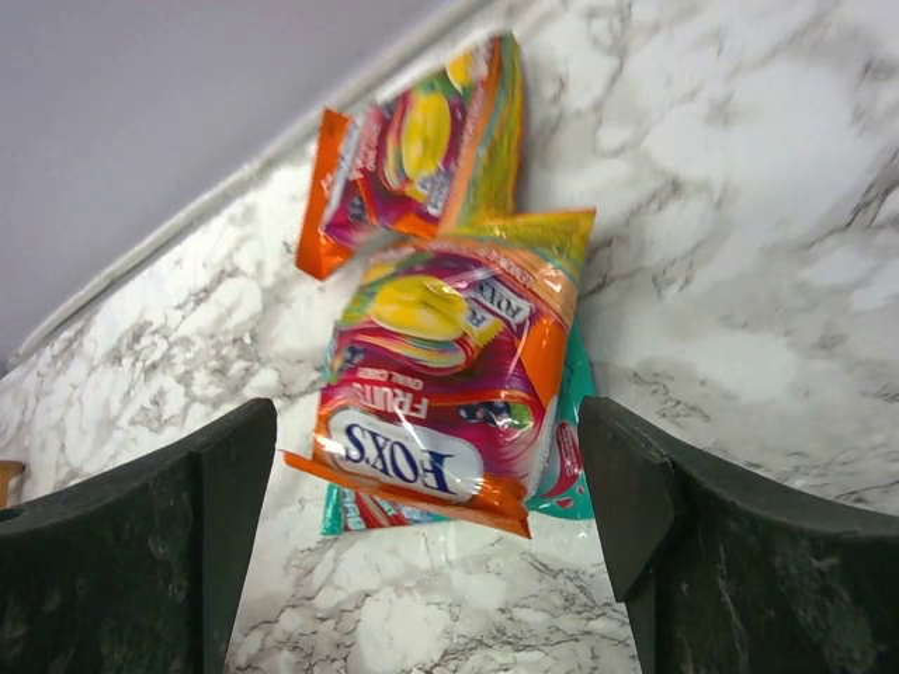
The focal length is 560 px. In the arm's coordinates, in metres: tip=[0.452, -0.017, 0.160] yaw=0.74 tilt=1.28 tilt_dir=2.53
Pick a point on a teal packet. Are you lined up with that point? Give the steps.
Teal packet: pixel (559, 497)
Spot straight below the gripper: (611, 456)
Error right in the picture ≈ -0.020 m
Error up in the picture ≈ -0.019 m
Picture right, in the arm's axes = (cos(yaw), sin(yaw)) = (cos(0.74), sin(0.74)) = (0.738, 0.674)
Picture up, in the arm's axes = (-sin(yaw), cos(yaw)) = (-0.674, 0.738)
Move = error right · picture right + error up · picture up = -0.020 · (0.738, 0.674) + (-0.019) · (-0.674, 0.738) = (-0.002, -0.028) m
Goal = tip + move = (0.452, -0.017) + (-0.002, -0.028) = (0.450, -0.045) m
Length of the move = √((-0.002)² + (-0.028)²) = 0.028 m
Lined up (within 0.02 m)? 0.028 ≥ 0.02, so no
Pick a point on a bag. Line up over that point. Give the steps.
Bag: pixel (426, 160)
Spot straight below the gripper: (611, 456)
Error right in the picture ≈ -0.077 m
Error up in the picture ≈ 0.172 m
Picture right, in the arm's axes = (cos(yaw), sin(yaw)) = (cos(0.74), sin(0.74)) = (0.738, 0.674)
Picture up, in the arm's axes = (-sin(yaw), cos(yaw)) = (-0.674, 0.738)
Move = error right · picture right + error up · picture up = -0.077 · (0.738, 0.674) + 0.172 · (-0.674, 0.738) = (-0.173, 0.075) m
Goal = tip + move = (0.452, -0.017) + (-0.173, 0.075) = (0.279, 0.058) m
Length of the move = √((-0.173)² + 0.075²) = 0.189 m
Lined up before the move (within 0.02 m)? 0.189 ≥ 0.02, so no
